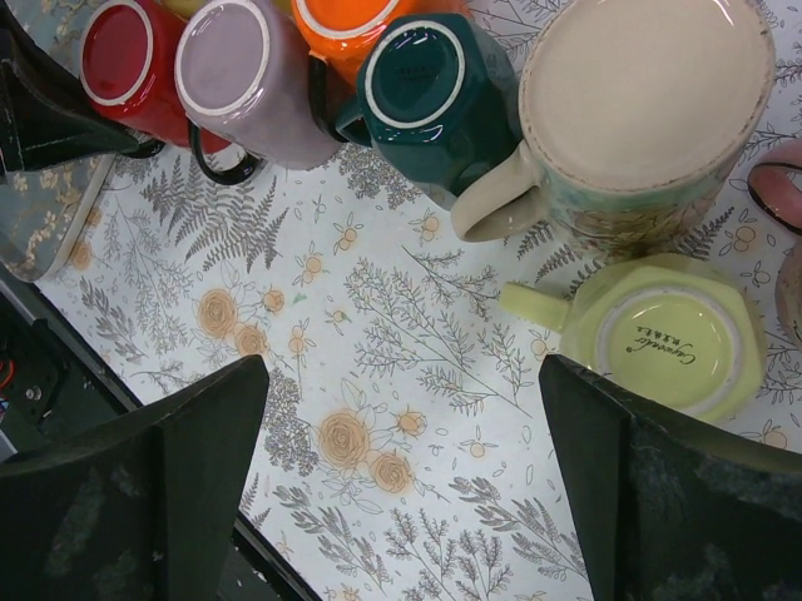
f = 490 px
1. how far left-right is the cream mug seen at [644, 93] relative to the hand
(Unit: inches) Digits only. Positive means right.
3.0
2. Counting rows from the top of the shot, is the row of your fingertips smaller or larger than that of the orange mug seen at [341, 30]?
larger
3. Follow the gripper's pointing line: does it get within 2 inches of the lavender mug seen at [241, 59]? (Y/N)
N
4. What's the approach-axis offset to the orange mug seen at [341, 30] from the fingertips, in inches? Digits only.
7.6
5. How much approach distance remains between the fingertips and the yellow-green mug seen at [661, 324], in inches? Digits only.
1.1
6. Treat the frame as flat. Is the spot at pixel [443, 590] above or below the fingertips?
below
